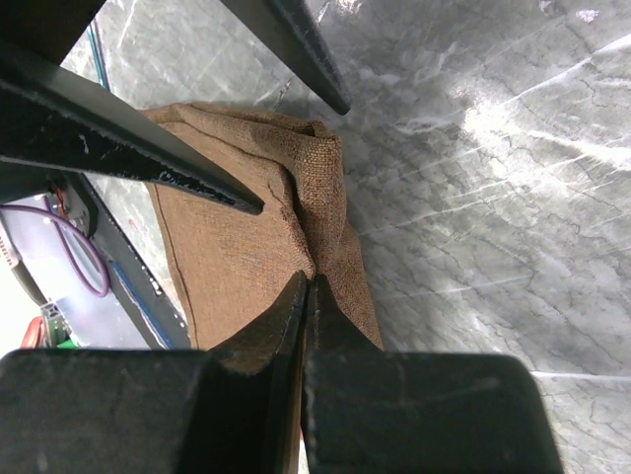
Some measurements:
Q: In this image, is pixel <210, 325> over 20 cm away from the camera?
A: yes
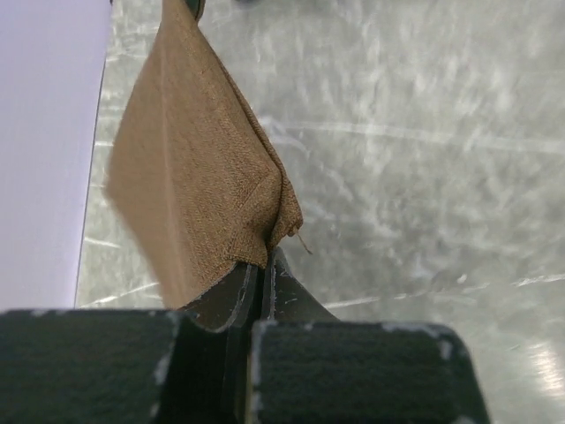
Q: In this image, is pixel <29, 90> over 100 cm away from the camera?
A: no
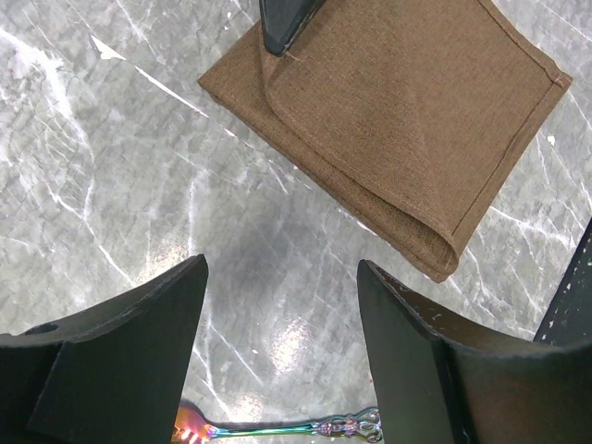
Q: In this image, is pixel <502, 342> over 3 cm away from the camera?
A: yes
